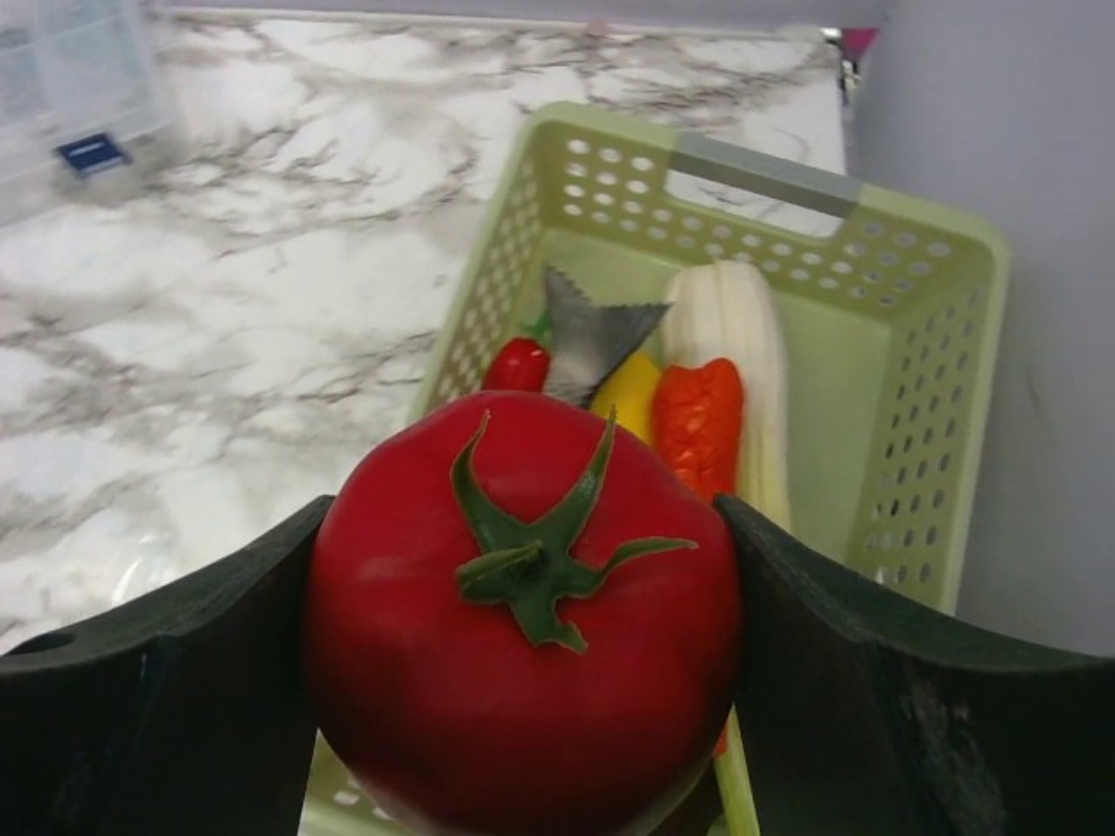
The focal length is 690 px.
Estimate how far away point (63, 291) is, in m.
0.357
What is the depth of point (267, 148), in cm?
38.2
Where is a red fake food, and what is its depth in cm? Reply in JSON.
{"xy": [525, 608], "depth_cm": 9.3}
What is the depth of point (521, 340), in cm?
29.0
